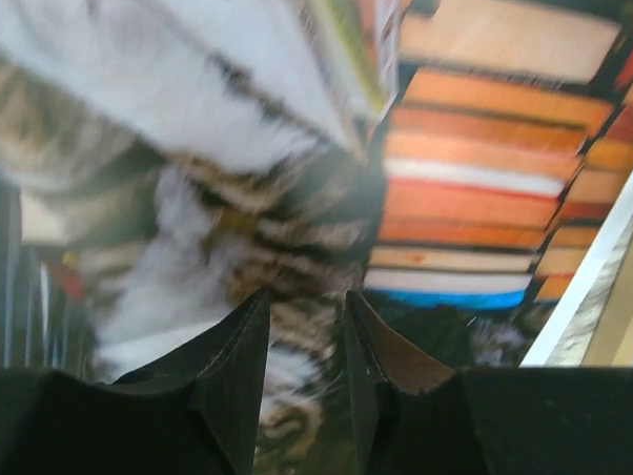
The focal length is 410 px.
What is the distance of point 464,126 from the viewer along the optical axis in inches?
5.52

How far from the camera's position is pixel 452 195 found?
0.152m

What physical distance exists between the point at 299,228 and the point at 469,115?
0.228 ft

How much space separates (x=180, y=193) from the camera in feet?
0.414

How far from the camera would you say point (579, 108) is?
15.0 cm

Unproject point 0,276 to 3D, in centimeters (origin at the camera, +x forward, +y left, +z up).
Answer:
(12.3, 9.4, -1.2)

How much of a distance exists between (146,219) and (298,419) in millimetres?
118

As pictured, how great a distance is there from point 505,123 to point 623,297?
0.433 feet

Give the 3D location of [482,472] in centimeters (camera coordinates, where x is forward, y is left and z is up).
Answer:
(3.5, -1.5, -2.1)

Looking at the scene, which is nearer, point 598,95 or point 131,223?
point 131,223

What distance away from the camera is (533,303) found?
0.194 m

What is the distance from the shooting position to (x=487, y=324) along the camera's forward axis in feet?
0.631

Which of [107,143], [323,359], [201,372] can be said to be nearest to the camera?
[201,372]

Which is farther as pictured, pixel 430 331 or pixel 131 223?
pixel 430 331

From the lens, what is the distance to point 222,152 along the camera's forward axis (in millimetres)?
124

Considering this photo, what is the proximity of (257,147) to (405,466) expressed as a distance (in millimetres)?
95

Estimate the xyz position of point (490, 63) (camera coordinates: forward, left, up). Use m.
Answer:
(0.132, -0.056, 0.056)

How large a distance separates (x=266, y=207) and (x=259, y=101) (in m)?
0.033

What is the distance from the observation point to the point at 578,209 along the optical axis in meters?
0.173

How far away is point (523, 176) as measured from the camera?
157 mm

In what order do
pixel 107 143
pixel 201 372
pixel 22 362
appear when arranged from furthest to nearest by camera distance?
pixel 22 362, pixel 107 143, pixel 201 372

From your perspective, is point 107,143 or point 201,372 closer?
point 201,372

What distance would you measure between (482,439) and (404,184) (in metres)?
0.117
